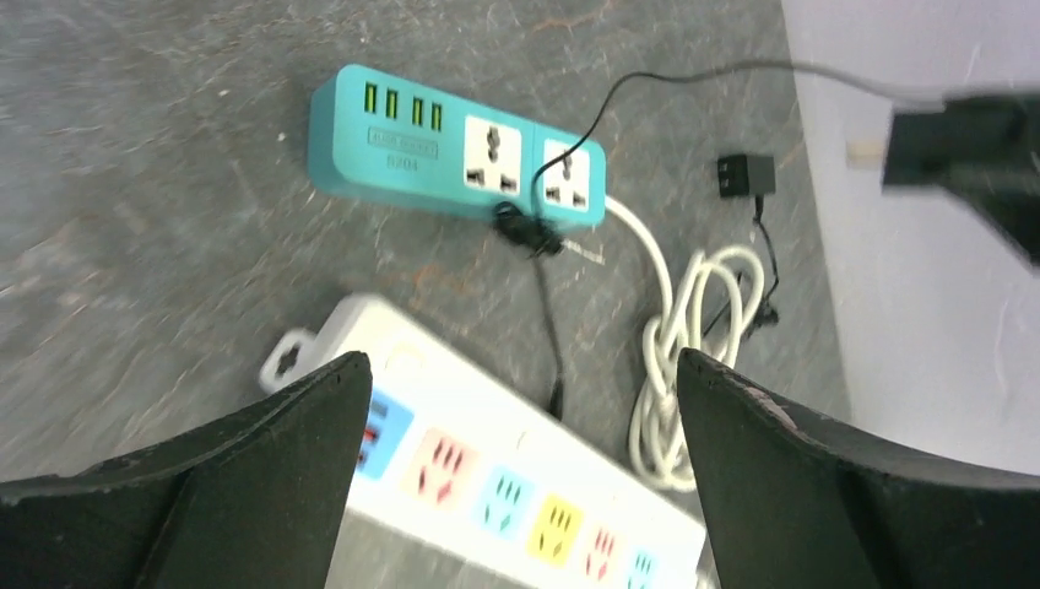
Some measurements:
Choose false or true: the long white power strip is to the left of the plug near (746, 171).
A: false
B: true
B
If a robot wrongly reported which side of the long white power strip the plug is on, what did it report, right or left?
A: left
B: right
A
